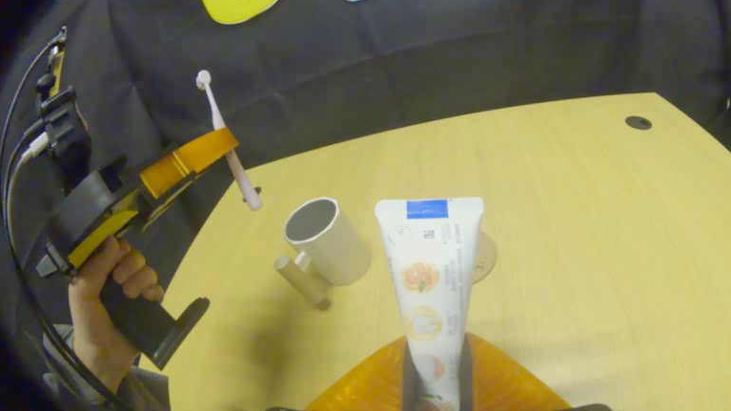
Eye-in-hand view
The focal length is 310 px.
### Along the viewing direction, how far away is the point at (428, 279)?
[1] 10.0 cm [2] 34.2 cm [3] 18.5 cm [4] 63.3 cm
1

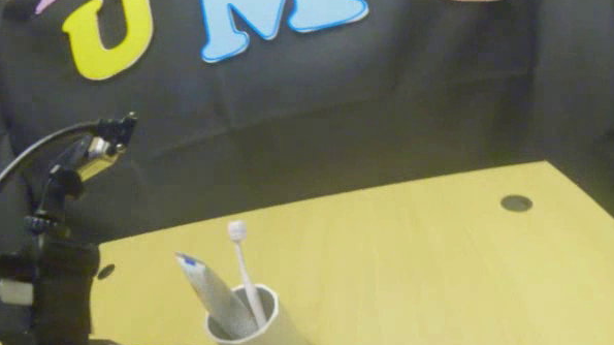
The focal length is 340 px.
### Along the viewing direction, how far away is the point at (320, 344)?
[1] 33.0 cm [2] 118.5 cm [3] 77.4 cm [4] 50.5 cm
1

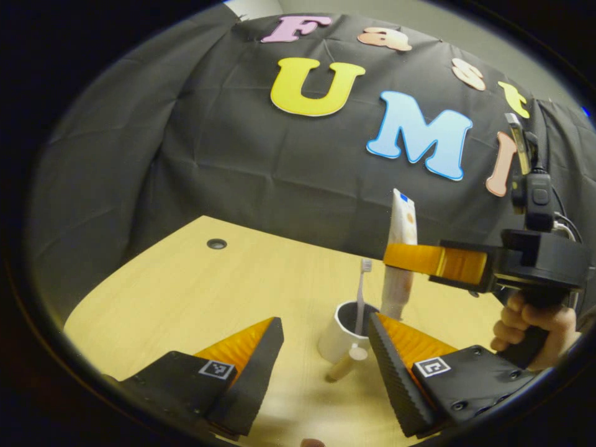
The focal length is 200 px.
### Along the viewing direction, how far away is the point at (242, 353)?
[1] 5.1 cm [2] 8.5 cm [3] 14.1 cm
2

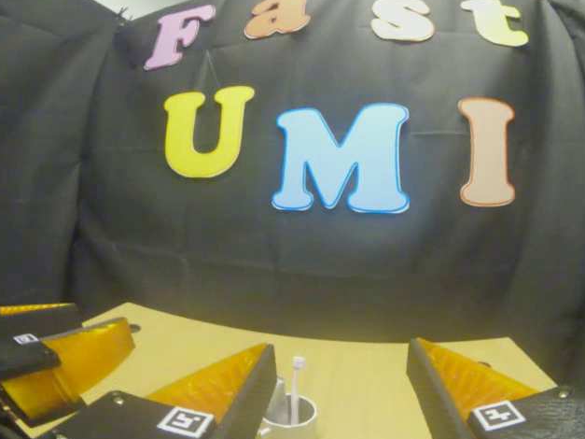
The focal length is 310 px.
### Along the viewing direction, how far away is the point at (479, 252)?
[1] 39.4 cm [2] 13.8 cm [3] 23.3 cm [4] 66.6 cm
4

